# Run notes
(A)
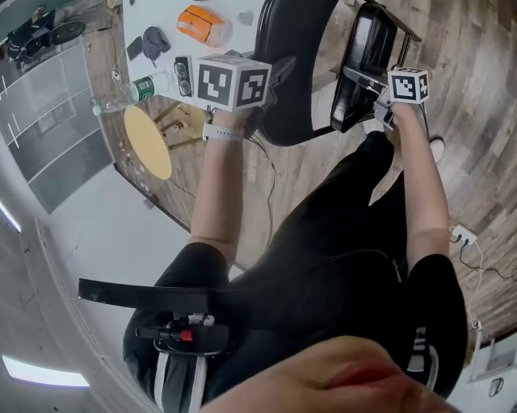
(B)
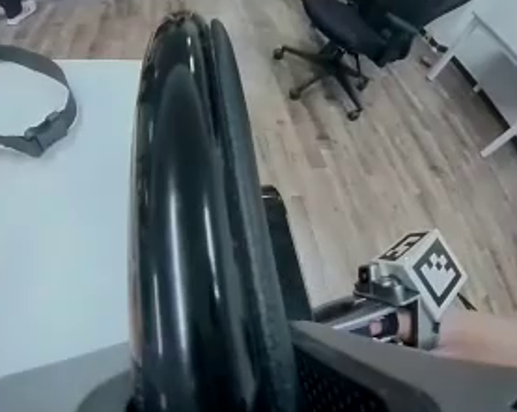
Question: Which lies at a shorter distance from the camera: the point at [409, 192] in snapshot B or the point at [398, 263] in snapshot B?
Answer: point at [398, 263] in snapshot B

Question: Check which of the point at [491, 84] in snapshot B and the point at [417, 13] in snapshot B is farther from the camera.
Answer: point at [491, 84] in snapshot B

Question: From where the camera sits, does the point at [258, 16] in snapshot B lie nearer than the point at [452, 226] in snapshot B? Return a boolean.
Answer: False

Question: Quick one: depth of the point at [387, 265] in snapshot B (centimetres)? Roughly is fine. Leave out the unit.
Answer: 29

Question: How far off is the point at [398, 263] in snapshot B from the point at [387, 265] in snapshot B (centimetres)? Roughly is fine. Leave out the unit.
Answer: 2

